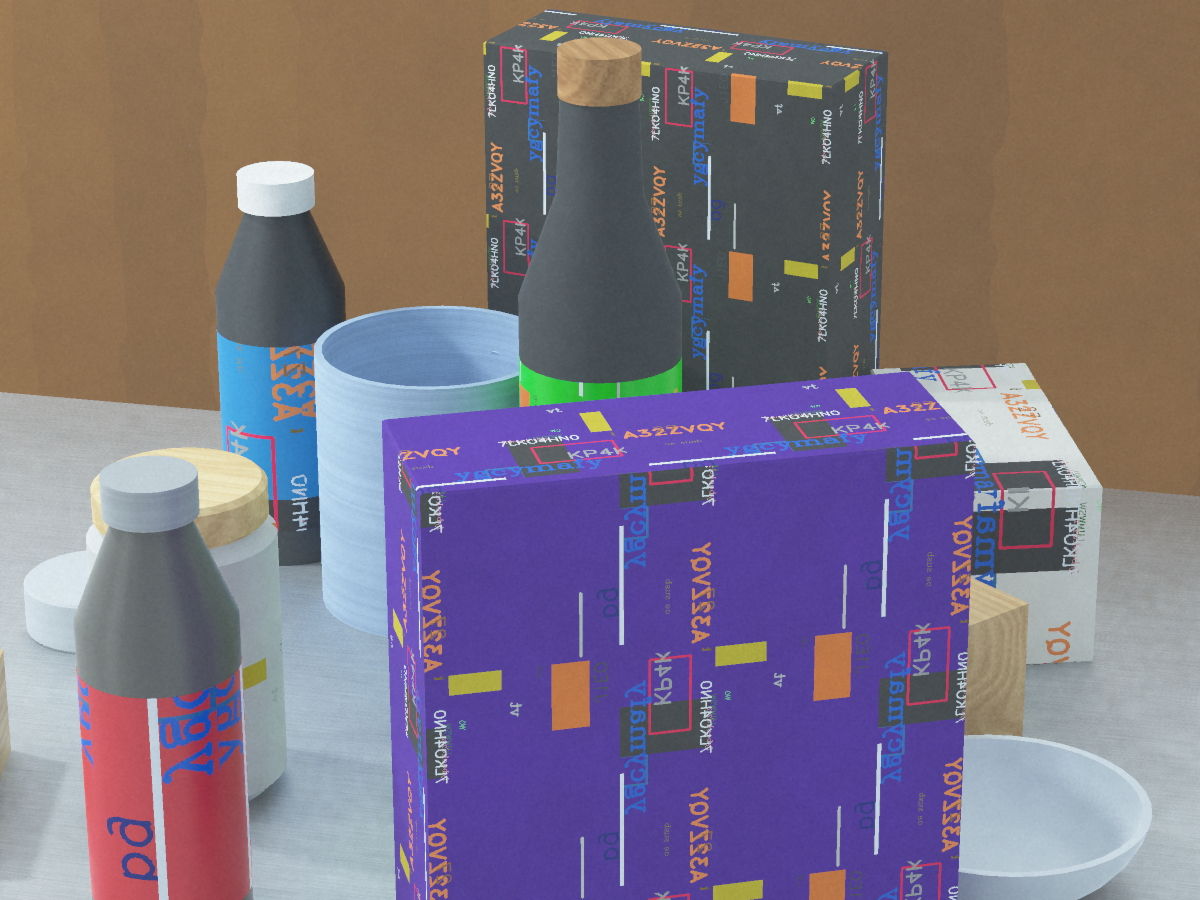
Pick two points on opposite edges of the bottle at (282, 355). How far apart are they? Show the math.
Real span: about 16.2 cm
Edge pixels: (274, 161), (291, 565)
Apparent span = sqrt((291 - 274)^2 + (565 - 161)^2) = 404 px
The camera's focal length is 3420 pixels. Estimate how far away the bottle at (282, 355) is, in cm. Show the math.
Distance from the camera = focal length * real span / apparent span = 3420 * 16.2 / 404 = 137.1 cm
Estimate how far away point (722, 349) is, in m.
1.346
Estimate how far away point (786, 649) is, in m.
0.982
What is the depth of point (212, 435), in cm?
149.7
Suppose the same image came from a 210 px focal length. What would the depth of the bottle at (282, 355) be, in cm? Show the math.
Distance from the camera = focal length * real span / apparent span = 210 * 16.2 / 404 = 8.4 cm
